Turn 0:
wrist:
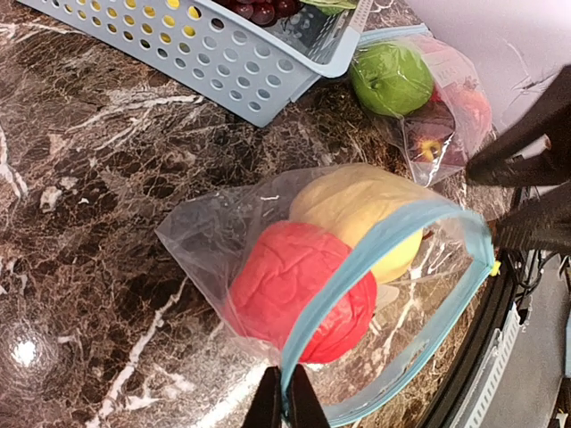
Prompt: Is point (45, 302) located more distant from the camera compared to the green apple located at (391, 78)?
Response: No.

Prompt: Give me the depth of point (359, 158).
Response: Approximately 26.1 cm.

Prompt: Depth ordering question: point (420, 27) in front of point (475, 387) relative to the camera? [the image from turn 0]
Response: No.

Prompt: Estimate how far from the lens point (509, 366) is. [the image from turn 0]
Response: Approximately 31.1 cm.

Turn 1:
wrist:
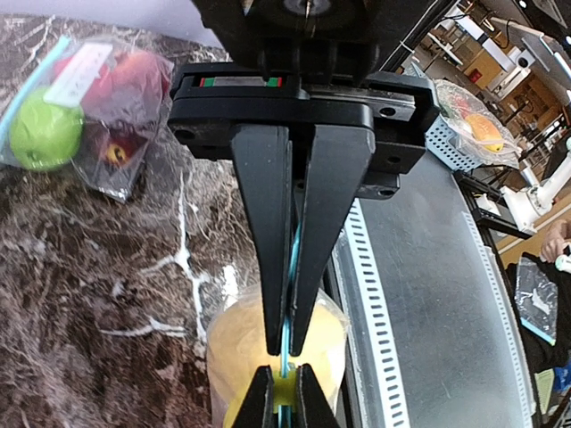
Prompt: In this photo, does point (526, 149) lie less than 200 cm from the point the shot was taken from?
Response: No.

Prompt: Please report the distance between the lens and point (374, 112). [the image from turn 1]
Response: Approximately 10.6 cm.

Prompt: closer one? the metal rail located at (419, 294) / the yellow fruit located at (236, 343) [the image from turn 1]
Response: The yellow fruit.

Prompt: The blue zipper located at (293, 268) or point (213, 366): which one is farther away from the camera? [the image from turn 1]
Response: Point (213, 366).

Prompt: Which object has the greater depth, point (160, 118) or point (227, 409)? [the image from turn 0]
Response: Point (160, 118).

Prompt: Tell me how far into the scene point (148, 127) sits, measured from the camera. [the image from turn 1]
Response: Approximately 25.5 cm.

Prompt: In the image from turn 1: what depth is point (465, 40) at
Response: Approximately 355.4 cm.

